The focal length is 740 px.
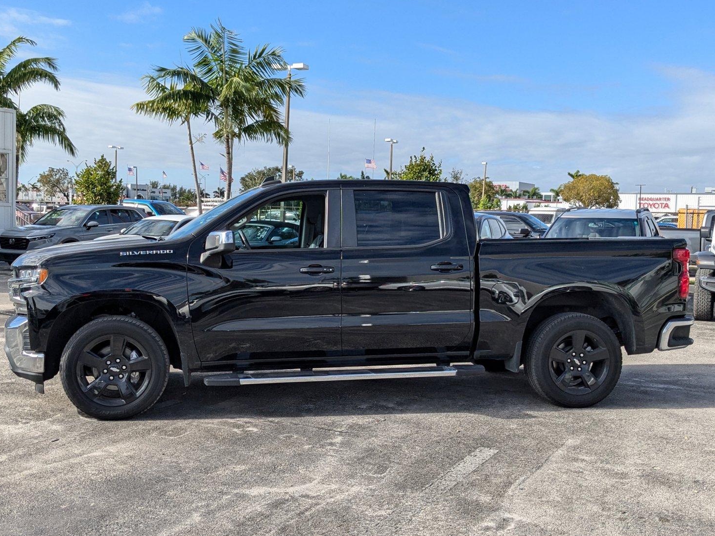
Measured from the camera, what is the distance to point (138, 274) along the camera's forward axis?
5.67 m

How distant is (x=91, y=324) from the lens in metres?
5.59

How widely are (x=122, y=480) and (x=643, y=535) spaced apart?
297 cm

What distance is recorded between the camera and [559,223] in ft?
47.1

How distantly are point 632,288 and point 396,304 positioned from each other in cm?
205

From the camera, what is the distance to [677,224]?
150ft

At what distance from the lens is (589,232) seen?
13.9 m

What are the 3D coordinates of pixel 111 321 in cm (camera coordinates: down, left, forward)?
(40, 186, 560)

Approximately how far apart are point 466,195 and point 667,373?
320 centimetres

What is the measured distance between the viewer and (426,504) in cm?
415

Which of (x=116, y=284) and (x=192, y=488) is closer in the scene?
(x=192, y=488)

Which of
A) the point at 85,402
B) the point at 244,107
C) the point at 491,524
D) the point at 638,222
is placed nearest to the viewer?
the point at 491,524

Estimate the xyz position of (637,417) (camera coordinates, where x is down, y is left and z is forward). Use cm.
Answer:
(122, -227, 604)

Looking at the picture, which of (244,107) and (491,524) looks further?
(244,107)

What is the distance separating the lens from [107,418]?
224 inches

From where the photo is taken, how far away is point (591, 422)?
590 cm

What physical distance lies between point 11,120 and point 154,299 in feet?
65.3

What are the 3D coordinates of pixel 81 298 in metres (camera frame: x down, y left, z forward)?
(0.24, 2.11, 5.64)

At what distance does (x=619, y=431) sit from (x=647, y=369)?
102 inches

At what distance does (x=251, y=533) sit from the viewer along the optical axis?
3767 millimetres

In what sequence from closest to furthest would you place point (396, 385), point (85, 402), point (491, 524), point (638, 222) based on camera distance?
1. point (491, 524)
2. point (85, 402)
3. point (396, 385)
4. point (638, 222)

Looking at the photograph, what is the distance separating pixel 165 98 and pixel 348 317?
19676 millimetres

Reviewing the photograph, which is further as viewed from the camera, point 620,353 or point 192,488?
point 620,353
